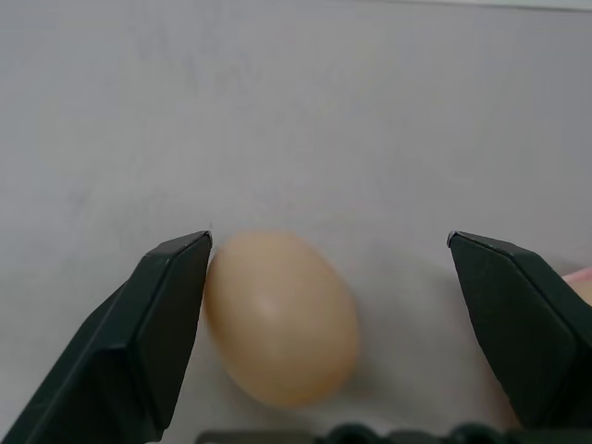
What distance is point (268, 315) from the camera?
8.1cm

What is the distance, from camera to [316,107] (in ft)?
0.507

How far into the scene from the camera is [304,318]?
0.082 metres

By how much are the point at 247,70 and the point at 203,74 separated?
0.062 feet

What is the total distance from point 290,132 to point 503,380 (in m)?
0.110

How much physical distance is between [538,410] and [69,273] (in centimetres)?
12.2

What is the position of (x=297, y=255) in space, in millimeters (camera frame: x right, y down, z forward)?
(0, 8, 91)

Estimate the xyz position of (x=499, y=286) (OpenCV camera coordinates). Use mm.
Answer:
(43, 13, 76)

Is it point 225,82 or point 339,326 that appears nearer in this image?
point 339,326

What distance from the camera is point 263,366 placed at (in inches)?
3.16

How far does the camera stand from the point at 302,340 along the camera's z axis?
0.263ft

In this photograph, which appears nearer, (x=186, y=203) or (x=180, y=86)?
(x=186, y=203)

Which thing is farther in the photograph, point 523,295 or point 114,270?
point 114,270

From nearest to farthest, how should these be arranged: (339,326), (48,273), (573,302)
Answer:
(573,302)
(339,326)
(48,273)

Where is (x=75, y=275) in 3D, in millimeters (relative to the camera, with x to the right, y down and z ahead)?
(-67, 16, 110)

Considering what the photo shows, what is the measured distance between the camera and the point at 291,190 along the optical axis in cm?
13.4

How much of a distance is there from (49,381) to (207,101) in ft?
0.390

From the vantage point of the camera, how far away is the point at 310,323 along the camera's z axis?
0.082m

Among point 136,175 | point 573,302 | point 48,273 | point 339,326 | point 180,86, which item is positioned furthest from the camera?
point 180,86

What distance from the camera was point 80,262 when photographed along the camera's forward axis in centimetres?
11.2

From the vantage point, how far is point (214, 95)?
5.91 inches

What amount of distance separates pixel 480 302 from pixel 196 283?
6.7cm
